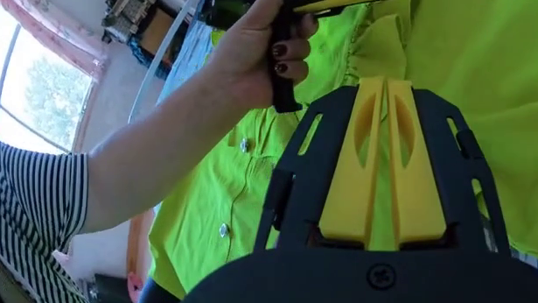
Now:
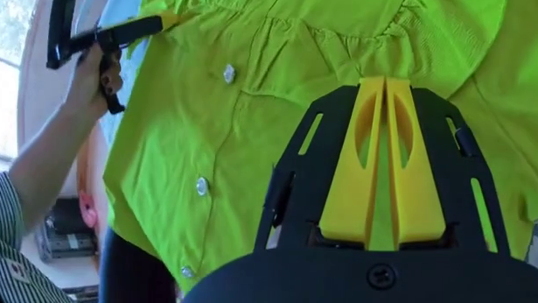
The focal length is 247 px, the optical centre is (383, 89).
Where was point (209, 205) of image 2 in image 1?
[228, 244]
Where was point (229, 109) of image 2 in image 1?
[244, 169]
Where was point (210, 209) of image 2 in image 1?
[228, 248]
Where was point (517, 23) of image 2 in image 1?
[425, 59]
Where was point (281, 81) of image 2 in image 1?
[272, 145]
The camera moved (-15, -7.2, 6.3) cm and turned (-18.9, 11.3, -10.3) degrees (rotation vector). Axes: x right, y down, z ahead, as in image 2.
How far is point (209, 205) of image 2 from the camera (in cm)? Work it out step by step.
Match in image 1: (228, 244)
Lens distortion: too large to triangulate
Depth by eye ≈ 33.2 cm
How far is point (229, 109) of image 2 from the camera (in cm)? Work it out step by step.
Match in image 1: (244, 169)
Lens distortion: too large to triangulate
Depth by eye ≈ 35.6 cm
